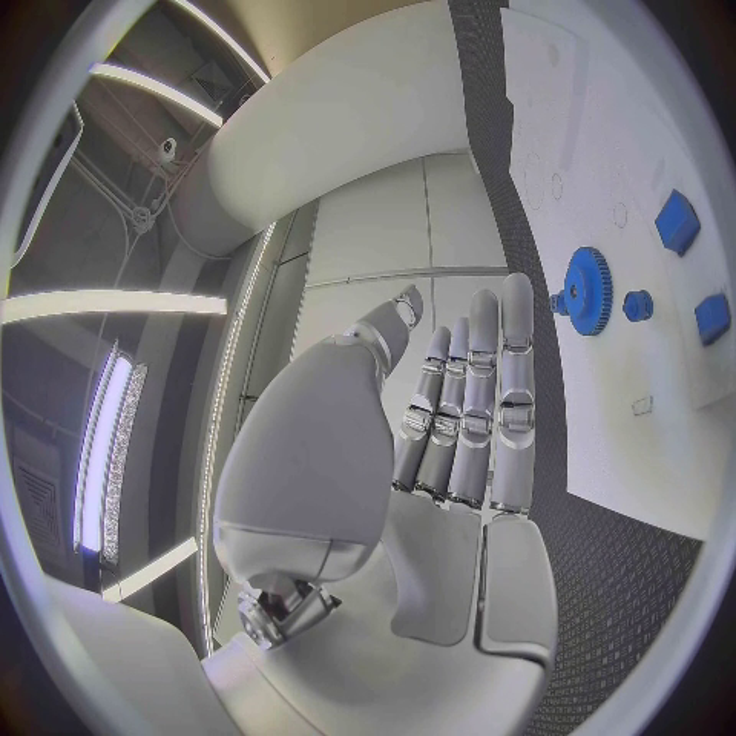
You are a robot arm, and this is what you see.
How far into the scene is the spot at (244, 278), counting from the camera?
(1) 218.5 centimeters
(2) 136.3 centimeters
(2)

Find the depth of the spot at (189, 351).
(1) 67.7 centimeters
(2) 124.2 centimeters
(2)

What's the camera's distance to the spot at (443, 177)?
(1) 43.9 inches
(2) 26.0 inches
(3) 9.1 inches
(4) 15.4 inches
(1)

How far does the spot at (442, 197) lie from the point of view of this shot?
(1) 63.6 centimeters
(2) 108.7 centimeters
(2)

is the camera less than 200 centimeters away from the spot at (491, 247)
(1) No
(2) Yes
(2)

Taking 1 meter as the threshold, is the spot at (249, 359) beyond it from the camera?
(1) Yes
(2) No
(1)

